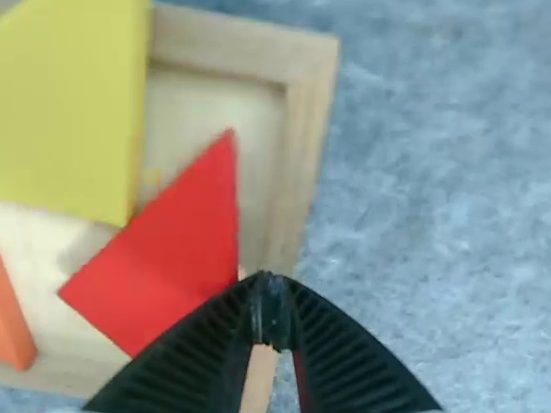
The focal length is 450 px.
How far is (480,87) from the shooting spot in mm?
107

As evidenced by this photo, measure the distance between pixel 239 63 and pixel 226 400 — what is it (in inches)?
2.90

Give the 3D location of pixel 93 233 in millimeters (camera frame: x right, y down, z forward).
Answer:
(-53, 8, 136)

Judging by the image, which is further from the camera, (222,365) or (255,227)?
(255,227)

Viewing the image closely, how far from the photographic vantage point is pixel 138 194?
0.418 feet

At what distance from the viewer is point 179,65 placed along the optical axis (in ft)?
0.36

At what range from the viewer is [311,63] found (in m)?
0.11

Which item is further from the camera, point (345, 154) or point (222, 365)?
point (345, 154)

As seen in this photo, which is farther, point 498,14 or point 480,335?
point 480,335

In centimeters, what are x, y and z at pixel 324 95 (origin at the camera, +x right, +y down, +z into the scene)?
(1.2, -2.7, 11.0)

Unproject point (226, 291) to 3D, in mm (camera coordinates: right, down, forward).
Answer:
(-12, 21, 114)

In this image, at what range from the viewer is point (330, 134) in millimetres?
115

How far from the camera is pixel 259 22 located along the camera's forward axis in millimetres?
106

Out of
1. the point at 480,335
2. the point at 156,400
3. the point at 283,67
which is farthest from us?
the point at 480,335

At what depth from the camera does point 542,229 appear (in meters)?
0.12

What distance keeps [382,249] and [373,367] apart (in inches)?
1.77

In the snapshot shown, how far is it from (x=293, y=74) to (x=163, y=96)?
3.4 cm

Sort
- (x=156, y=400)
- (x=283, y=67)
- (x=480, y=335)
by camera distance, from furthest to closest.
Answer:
(x=480, y=335), (x=283, y=67), (x=156, y=400)

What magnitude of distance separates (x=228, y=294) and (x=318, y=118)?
49mm

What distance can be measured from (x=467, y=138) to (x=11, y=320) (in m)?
0.15

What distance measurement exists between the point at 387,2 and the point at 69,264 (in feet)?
0.38

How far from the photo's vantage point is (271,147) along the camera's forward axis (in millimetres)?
120

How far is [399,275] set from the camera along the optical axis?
5.28 inches
